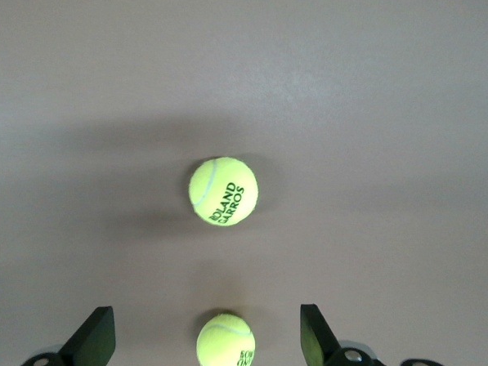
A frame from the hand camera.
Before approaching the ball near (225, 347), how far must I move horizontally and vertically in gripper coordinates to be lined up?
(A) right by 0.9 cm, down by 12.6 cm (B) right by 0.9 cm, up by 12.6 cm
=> A
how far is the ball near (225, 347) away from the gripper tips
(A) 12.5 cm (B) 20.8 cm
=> B
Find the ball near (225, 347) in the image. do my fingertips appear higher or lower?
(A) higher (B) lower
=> A
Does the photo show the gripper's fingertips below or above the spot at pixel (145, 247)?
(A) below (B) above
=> A
